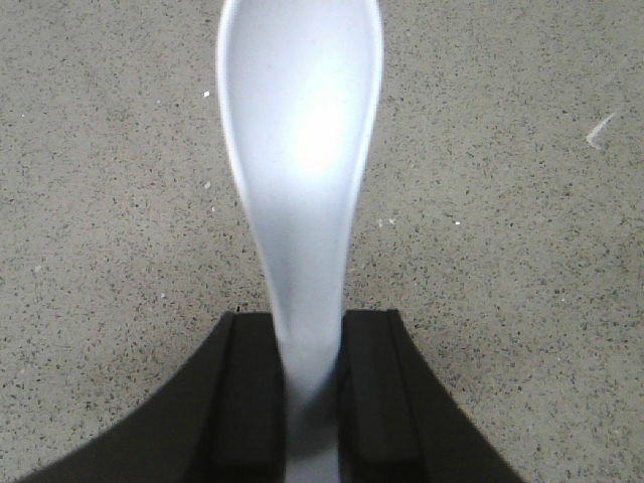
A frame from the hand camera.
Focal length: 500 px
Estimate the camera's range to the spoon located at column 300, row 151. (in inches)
4.0in

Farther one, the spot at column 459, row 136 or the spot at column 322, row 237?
the spot at column 459, row 136

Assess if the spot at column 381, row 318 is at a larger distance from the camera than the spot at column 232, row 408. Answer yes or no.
yes

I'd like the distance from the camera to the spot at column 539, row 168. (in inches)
14.1in

